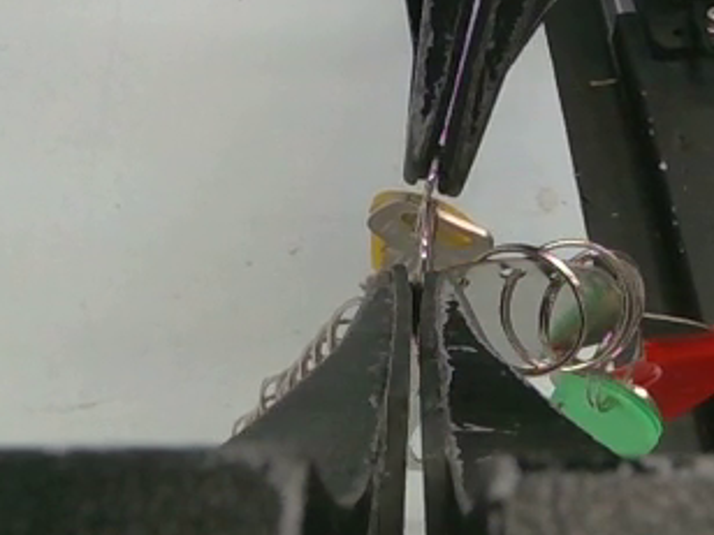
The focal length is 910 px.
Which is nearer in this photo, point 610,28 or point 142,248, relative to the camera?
point 142,248

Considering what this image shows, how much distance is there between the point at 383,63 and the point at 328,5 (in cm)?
5.1

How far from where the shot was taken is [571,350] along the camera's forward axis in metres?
0.17

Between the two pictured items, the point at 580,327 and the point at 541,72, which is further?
the point at 541,72

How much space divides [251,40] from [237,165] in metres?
0.08

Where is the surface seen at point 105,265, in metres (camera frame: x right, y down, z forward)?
(-0.113, -0.002, 0.421)

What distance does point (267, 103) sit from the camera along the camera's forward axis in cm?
45.9

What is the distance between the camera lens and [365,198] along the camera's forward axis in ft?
1.41

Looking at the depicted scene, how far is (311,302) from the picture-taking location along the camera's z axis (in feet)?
1.33

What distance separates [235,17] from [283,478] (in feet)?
1.56

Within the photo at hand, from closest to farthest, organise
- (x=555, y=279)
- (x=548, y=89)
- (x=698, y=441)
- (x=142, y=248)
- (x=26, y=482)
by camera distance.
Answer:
(x=26, y=482) < (x=555, y=279) < (x=698, y=441) < (x=142, y=248) < (x=548, y=89)

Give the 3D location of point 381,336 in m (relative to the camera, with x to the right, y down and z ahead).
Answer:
(0.003, 0.008, 0.113)

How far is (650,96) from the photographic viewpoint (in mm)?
443

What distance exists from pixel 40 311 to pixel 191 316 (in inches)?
2.62

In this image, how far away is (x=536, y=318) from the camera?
16.4cm

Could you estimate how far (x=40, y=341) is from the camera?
1.329ft

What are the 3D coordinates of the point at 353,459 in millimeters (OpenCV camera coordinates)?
(0, 16, 76)

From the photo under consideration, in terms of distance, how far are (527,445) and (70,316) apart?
1.174ft

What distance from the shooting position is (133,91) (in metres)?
0.47

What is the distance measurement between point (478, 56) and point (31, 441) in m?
0.29

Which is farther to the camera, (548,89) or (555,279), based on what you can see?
(548,89)

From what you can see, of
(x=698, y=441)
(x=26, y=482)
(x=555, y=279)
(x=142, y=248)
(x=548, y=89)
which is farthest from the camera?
(x=548, y=89)

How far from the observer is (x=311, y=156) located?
44.3 cm
